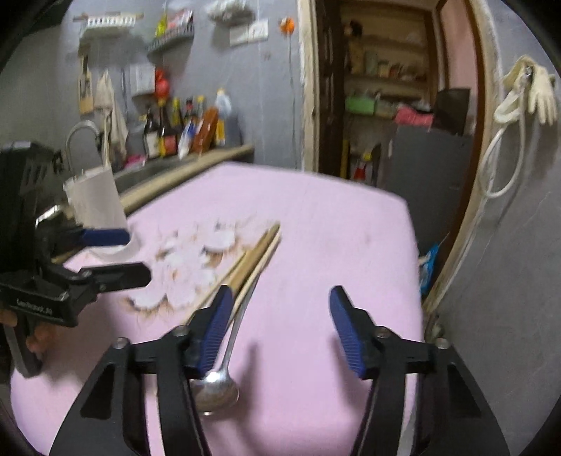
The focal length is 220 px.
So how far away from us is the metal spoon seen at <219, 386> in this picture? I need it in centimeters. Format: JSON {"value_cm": 11.4}
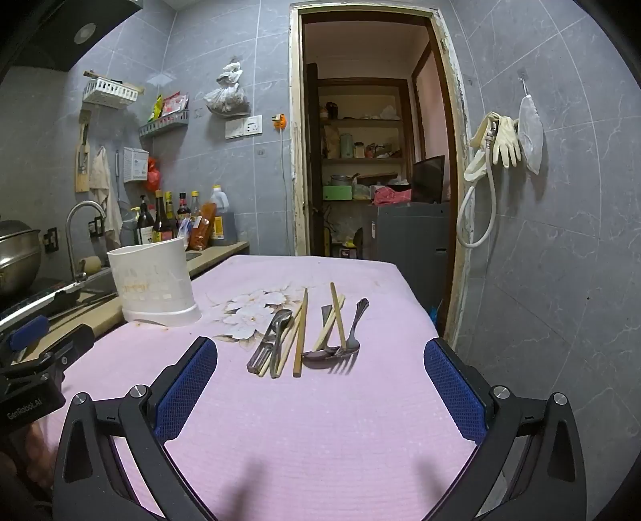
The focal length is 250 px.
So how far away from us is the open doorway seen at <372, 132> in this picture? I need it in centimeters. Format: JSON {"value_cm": 202.9}
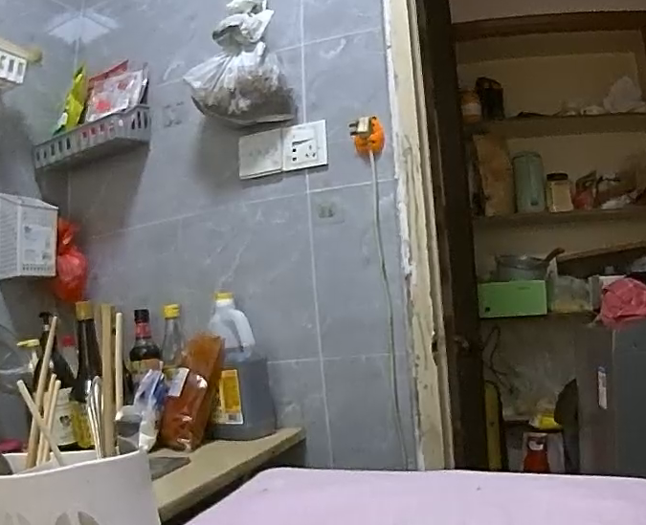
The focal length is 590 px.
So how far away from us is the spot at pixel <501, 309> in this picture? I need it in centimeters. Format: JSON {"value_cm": 204.6}
